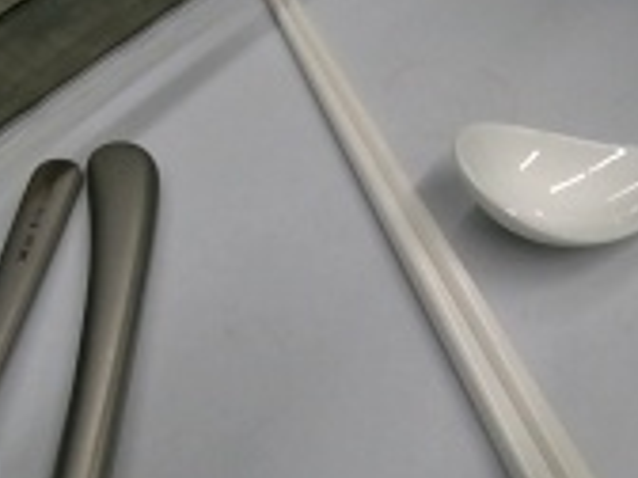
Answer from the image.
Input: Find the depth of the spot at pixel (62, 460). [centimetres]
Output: Around 15.9 centimetres.
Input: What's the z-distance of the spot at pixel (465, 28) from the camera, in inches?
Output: I'd estimate 11.0 inches.
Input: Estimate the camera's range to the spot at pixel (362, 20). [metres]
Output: Roughly 0.277 metres.
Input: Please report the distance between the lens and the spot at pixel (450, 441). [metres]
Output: That's 0.171 metres.
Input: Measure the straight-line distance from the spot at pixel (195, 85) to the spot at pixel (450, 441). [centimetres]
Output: roughly 13.4 centimetres
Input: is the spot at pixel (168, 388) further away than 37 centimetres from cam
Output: no
